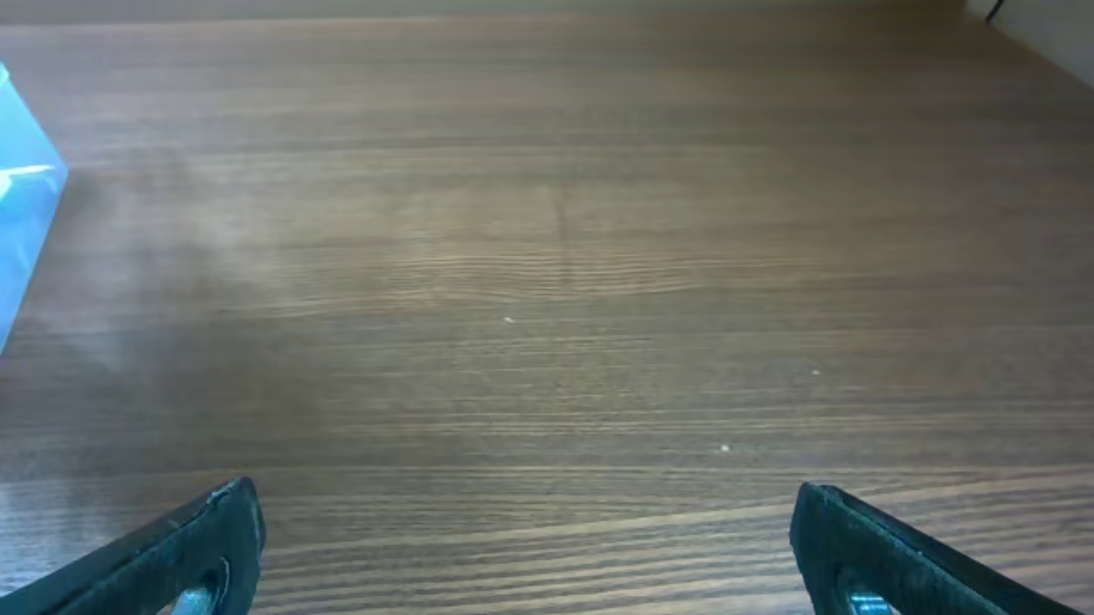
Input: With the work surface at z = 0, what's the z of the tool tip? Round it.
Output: Approx. 13 centimeters
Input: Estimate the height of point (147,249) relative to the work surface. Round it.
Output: Approx. 0 centimeters
